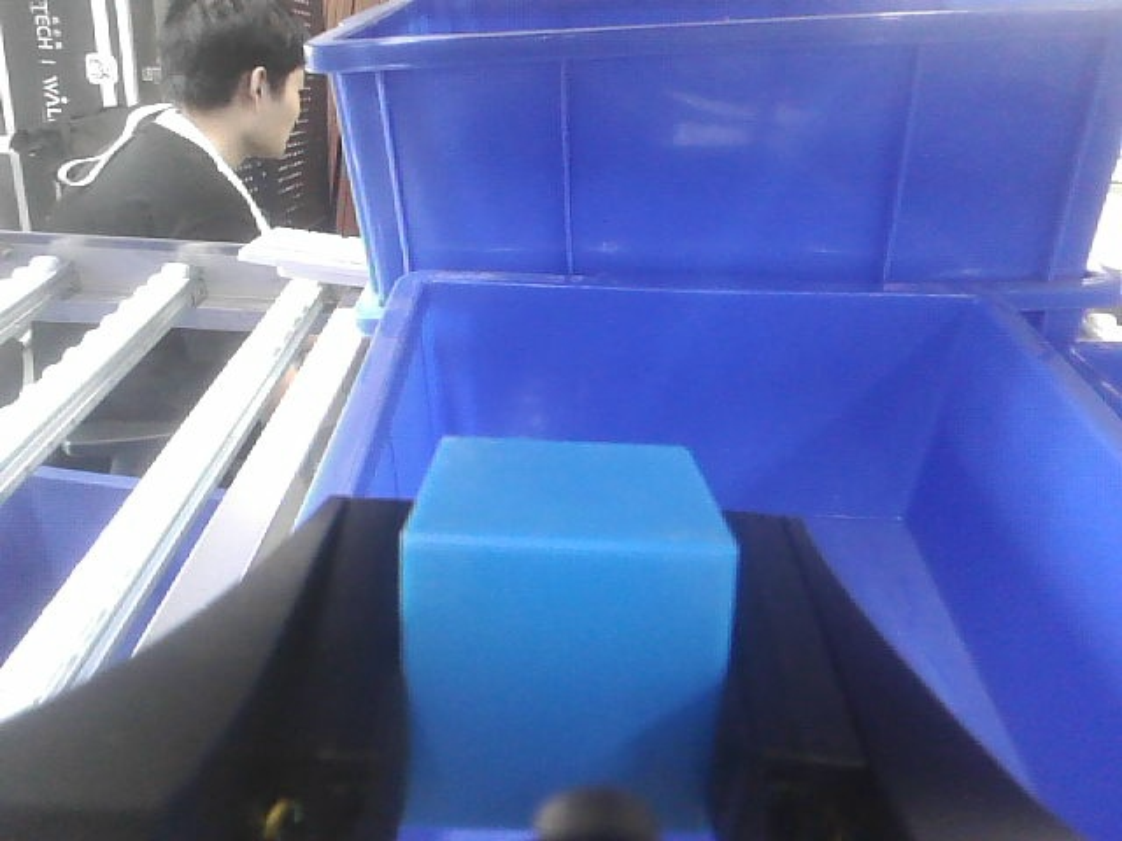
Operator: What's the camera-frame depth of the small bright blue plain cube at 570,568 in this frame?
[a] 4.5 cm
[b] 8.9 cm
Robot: b
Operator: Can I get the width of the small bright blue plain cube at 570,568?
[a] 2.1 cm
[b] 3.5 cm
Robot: b
